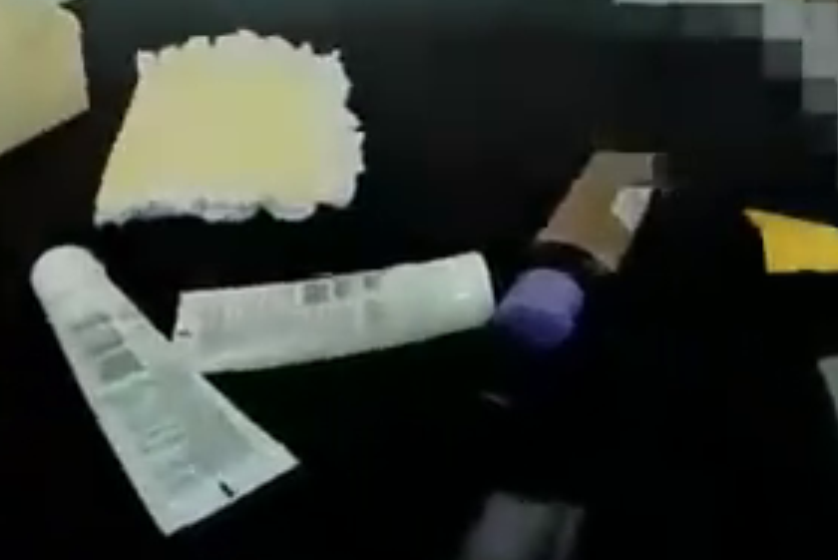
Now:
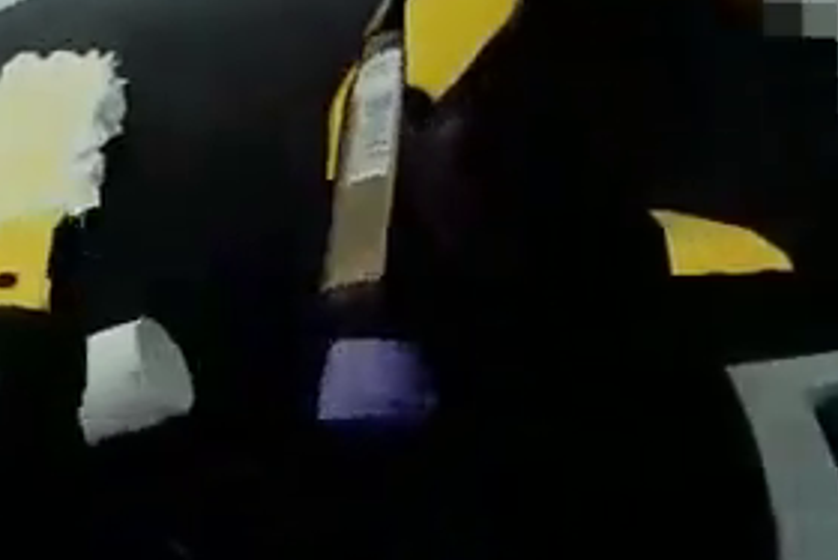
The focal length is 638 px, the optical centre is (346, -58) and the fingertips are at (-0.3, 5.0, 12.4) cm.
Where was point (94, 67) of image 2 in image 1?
[321, 62]
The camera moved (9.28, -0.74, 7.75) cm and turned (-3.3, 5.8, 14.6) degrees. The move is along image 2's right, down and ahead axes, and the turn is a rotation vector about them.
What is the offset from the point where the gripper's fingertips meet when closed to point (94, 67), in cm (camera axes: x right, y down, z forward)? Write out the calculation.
In image 1: (321, 62)
Lens distortion: too large to triangulate
Depth by eye ≈ 31.7 cm
Right of the camera ≈ -13.4 cm
Down from the camera ≈ 6.7 cm
Offset = (right, down, depth) - fingertips = (-13.4, 6.7, 31.7) - (-0.3, 5.0, 12.4) = (-13.1, 1.7, 19.3) cm
Between the fingers? no
